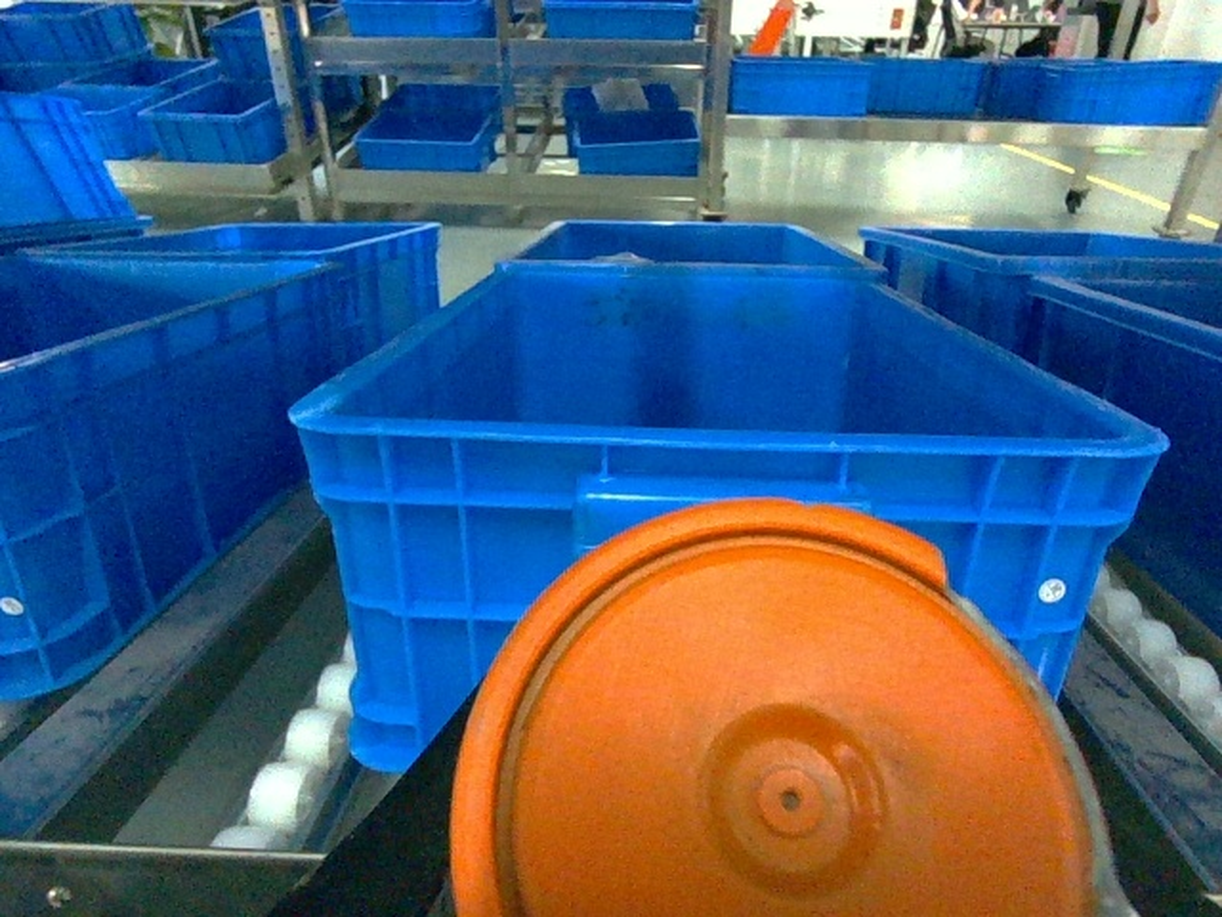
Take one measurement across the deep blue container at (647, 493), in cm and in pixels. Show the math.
Actual size ≈ 30.8 cm
Endpoints: (333, 530), (1160, 433)
Size in pixels = √((1160 − 333)² + (530 − 433)²) = 833 px
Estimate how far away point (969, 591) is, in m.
0.29
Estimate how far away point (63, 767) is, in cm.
31.0
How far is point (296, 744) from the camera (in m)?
0.36
